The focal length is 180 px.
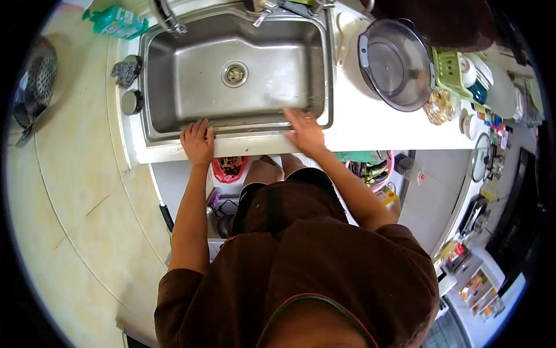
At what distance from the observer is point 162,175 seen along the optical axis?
59.2 centimetres

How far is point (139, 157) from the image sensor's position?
49.2 centimetres

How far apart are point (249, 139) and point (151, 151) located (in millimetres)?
359

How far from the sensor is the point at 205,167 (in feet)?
1.52

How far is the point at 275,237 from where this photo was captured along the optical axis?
26.7 cm

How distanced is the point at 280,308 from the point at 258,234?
0.480ft

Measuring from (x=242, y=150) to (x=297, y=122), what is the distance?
17.6 centimetres

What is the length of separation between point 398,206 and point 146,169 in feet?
6.06

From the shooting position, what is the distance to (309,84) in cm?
61.3

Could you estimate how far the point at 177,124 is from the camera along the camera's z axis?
641 millimetres

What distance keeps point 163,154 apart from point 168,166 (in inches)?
3.21

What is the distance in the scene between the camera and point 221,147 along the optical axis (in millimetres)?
512

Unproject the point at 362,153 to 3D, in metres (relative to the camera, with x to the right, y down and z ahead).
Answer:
(0.420, -0.054, 0.822)

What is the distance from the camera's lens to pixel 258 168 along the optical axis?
0.83 m

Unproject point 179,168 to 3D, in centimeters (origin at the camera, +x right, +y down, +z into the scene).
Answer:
(-37.3, 1.5, 59.8)

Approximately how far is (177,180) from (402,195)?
1.98 meters

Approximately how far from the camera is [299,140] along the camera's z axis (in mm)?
481

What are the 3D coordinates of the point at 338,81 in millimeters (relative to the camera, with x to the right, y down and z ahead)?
(173, -238, 452)
